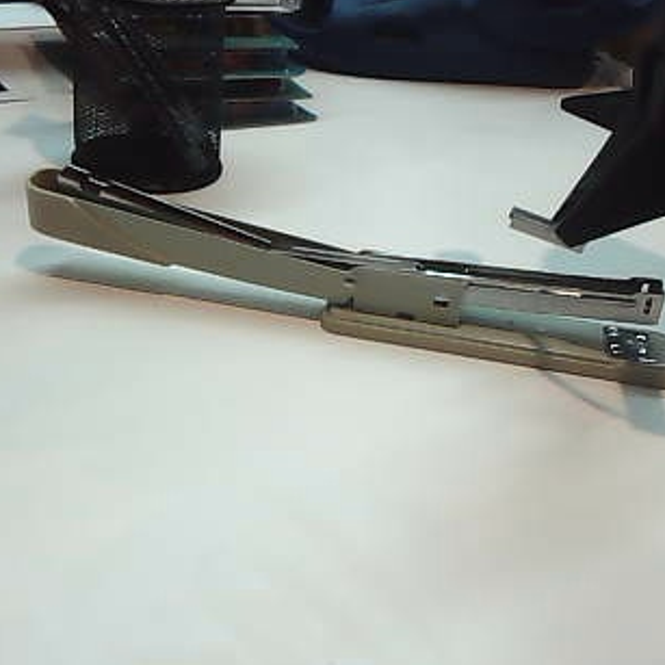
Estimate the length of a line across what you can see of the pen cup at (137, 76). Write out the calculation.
Real size ≈ 7.6 cm
Endpoints: (76, 72), (221, 83)
Size in the image = √((221 - 76)² + (83 - 72)²) = 145 px
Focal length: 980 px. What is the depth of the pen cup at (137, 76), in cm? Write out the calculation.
Depth = focal length · real size / size in the image = 980 · 7.6 / 145 = 51.4 cm
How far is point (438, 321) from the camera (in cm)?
42.8
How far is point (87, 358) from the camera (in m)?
0.389
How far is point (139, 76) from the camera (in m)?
0.510
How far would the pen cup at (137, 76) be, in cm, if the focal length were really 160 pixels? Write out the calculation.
Depth = focal length · real size / size in the image = 160 · 7.6 / 145 = 8.4 cm
